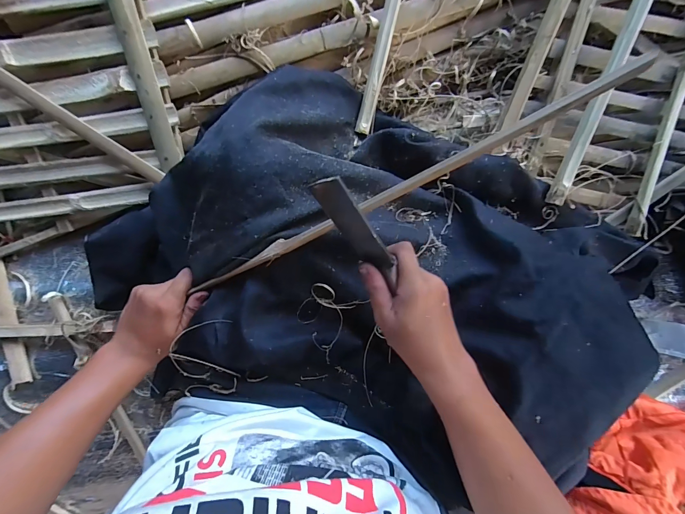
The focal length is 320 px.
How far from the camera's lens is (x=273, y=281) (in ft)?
1.117

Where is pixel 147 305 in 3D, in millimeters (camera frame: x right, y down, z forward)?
(-214, 54, 349)

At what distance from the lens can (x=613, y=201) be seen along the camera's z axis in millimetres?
481

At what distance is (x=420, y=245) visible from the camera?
1.271 ft

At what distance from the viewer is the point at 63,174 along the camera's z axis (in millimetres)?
483

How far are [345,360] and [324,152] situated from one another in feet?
0.885

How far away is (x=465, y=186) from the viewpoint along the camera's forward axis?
43.8cm

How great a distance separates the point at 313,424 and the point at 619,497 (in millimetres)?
431

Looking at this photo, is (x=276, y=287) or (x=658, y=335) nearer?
(x=276, y=287)

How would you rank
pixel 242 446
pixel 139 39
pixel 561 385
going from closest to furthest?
pixel 242 446 < pixel 561 385 < pixel 139 39

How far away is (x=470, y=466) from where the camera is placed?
29.5 cm

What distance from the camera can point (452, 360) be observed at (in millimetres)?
294

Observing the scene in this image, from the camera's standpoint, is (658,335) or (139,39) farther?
(658,335)

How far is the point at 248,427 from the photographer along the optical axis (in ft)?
1.044

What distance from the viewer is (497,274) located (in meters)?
0.389

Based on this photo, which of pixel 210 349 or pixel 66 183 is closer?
pixel 210 349

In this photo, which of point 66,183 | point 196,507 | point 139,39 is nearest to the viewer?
point 196,507

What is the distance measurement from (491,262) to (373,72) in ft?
0.979

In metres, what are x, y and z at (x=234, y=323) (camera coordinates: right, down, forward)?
(-0.112, 0.070, 0.330)

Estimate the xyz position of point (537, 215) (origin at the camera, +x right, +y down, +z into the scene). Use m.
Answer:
(0.285, -0.061, 0.464)

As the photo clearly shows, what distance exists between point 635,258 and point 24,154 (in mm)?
915

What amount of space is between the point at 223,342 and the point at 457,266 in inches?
11.75

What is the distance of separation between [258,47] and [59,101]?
0.289 metres
